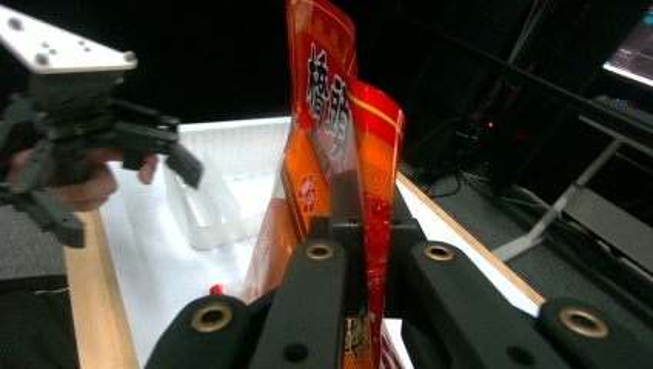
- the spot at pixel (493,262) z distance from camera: 0.566m
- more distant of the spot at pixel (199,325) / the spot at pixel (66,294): the spot at pixel (66,294)
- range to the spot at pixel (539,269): 1.560m
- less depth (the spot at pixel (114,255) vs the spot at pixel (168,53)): the spot at pixel (114,255)
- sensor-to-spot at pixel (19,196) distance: 0.201m
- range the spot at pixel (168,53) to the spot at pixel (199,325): 1.215m
